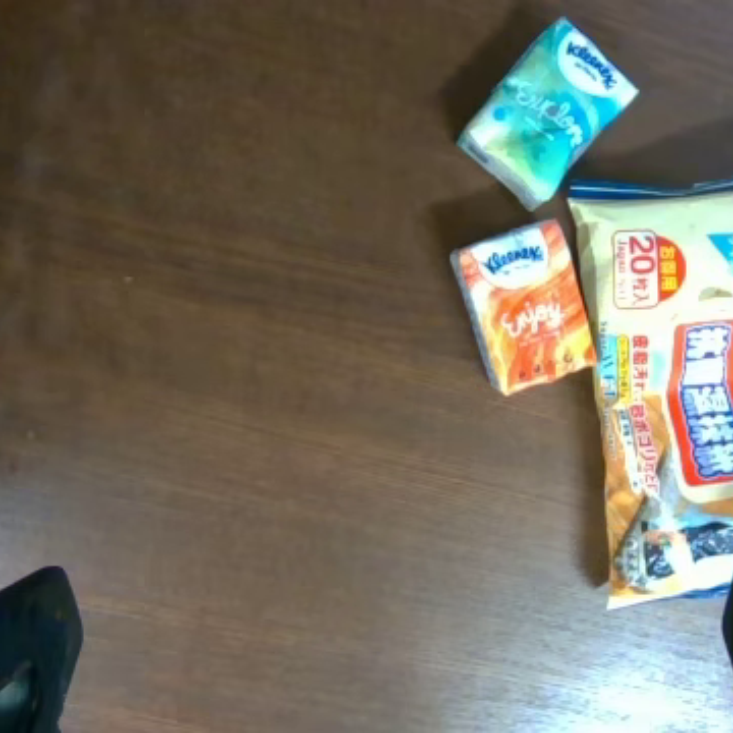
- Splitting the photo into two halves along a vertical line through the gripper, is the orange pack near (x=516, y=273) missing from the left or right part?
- left
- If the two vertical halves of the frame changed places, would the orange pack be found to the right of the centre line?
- no
